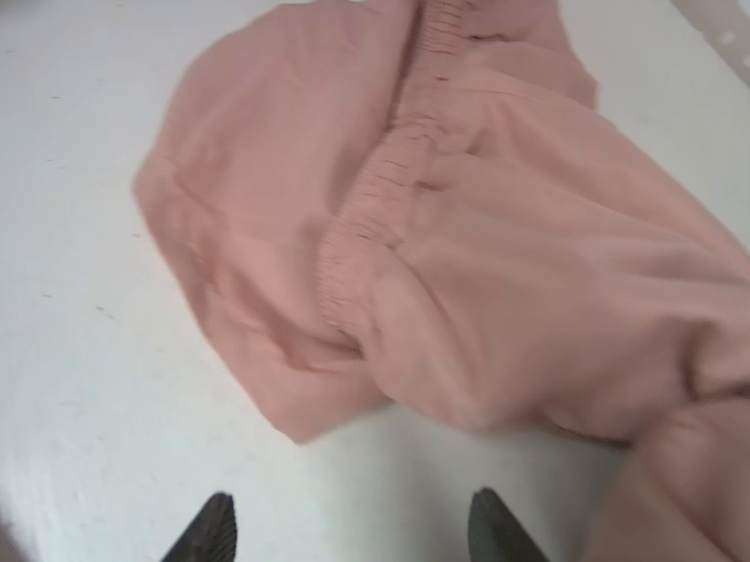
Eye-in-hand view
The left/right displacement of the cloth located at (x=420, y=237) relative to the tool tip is 3.5 cm right.
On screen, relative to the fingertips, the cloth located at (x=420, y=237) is higher.
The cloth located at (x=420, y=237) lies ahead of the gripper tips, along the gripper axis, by 13.9 cm.
